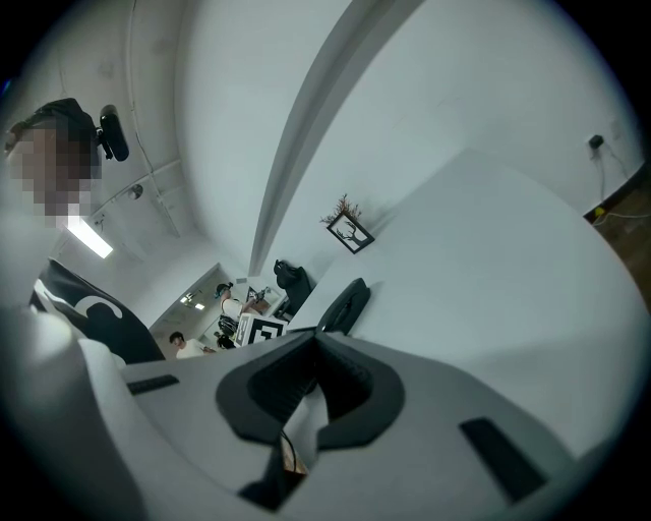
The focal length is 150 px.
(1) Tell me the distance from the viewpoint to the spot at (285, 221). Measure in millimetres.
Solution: ~1266 millimetres
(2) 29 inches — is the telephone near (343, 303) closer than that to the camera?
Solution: yep
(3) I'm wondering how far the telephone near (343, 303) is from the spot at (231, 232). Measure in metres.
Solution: ~1.814 metres
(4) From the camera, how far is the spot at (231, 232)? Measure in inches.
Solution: ~65.7 inches
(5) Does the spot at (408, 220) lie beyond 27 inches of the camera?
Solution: nope
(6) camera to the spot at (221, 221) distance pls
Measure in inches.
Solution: ~64.4 inches
